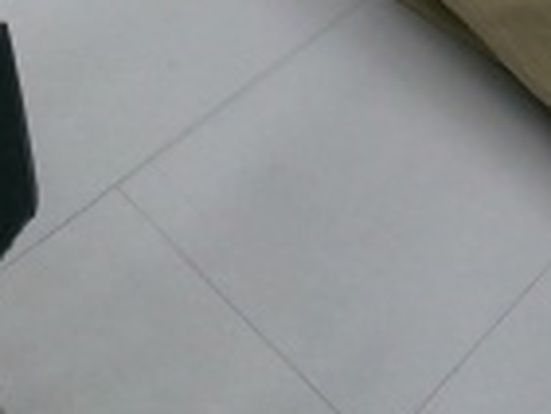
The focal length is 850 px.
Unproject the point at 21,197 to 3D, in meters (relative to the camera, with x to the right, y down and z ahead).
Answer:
(-0.029, -0.001, 0.100)

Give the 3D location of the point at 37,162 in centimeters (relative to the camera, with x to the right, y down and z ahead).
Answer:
(-6.1, -1.2, 21.9)

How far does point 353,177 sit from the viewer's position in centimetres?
22.4

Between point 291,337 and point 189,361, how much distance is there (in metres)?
0.024

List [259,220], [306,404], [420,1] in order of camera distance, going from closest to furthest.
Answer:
[306,404], [259,220], [420,1]

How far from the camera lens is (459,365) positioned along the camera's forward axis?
0.662ft

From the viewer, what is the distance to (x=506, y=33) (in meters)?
0.220

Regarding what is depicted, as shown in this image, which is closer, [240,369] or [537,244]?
[240,369]

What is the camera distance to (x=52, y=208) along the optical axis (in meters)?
0.213

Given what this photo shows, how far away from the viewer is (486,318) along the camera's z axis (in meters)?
0.208

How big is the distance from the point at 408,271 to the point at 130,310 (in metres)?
0.068

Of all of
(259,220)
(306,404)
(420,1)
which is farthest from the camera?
(420,1)

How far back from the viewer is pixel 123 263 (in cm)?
20.7

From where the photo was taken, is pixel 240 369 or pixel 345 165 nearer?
pixel 240 369

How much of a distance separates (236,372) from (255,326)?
0.012 meters

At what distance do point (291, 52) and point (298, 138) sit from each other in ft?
0.098

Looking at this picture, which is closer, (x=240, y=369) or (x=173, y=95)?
(x=240, y=369)

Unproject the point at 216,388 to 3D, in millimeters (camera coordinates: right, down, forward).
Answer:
(-13, 41, 195)

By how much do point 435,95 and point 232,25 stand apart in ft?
0.205

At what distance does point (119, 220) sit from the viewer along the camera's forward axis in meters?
0.213

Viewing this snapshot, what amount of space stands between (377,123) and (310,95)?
0.020 m

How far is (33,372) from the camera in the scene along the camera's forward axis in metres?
0.194

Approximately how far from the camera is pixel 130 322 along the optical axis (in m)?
0.201
